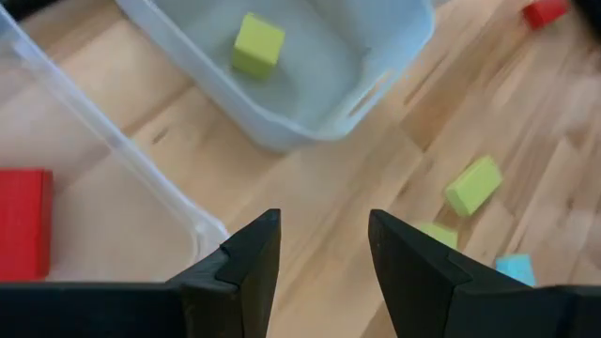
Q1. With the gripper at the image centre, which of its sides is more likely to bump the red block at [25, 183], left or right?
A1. left

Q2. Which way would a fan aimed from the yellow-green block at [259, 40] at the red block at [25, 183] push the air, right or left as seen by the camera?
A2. left

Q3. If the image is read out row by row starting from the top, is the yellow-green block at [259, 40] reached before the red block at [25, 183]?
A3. yes

